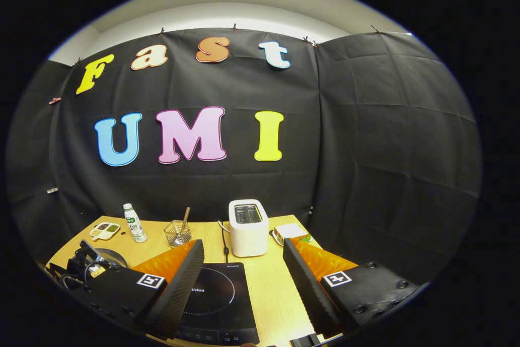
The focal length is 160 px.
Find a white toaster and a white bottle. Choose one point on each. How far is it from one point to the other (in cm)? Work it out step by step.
White toaster: at (247, 215), depth ≈ 54.7 cm
White bottle: at (133, 221), depth ≈ 52.3 cm
Gap across the image ≈ 47.5 cm
Depth gap = 54.7 − 52.3 = 2.4 cm
Total distance = √(gap across the image² + depth gap²) = √(47.5² + 2.4²) = 47.6 cm
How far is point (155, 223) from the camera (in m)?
0.729
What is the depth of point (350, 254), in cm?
72.1
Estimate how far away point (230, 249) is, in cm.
55.5
